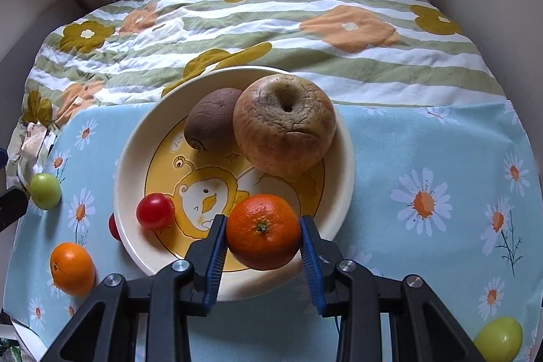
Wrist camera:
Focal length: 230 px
Input: need width of the brown apple located at (284, 118)
Answer in cm. Use a full sentence.
Output: The brown apple located at (284, 118) has a width of 6.7 cm.
Input: Estimate depth: the bowl located at (205, 184). Answer in cm. Use a full sentence.
Output: The distance between the camera and the bowl located at (205, 184) comes out to 19.3 cm.
Input: How far away from the viewer does the red tomato located at (155, 211) sit? Answer in cm. Use a full sentence.
Output: The range from the camera to the red tomato located at (155, 211) is 16.2 cm.
Input: depth from camera for the brown apple located at (284, 118)
Answer in cm. Use a full sentence.
Output: The camera sees the brown apple located at (284, 118) at a depth of 13.4 cm.
